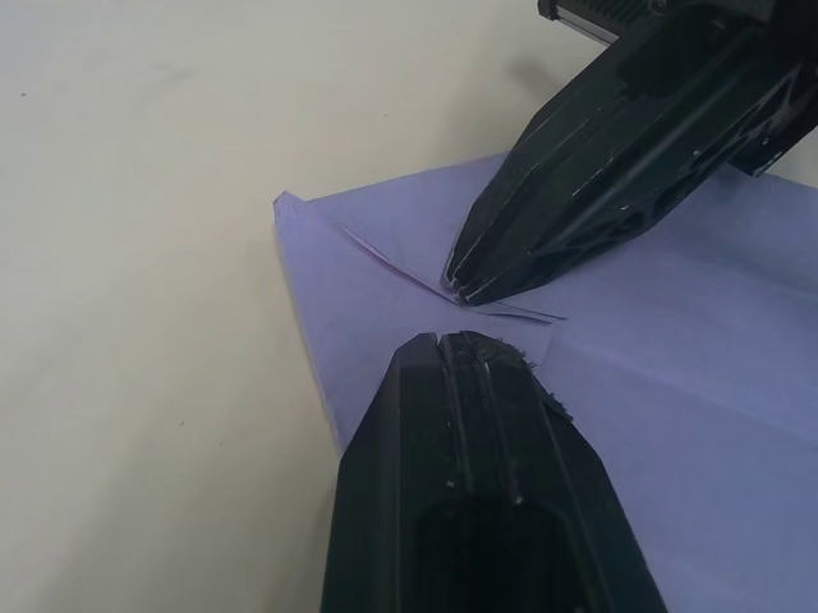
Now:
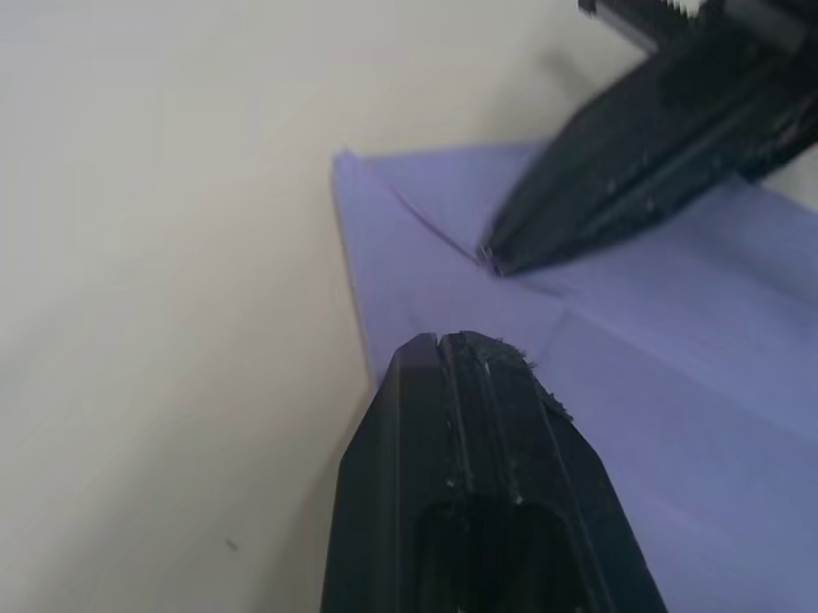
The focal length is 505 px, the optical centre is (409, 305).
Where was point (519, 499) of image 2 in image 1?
on the gripper
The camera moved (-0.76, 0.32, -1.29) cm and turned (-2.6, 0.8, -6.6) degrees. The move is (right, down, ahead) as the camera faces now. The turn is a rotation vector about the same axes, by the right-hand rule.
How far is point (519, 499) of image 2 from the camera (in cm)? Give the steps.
Match in image 1: it moves with the camera, so can't triangulate
Estimated depth ≈ 5.5 cm
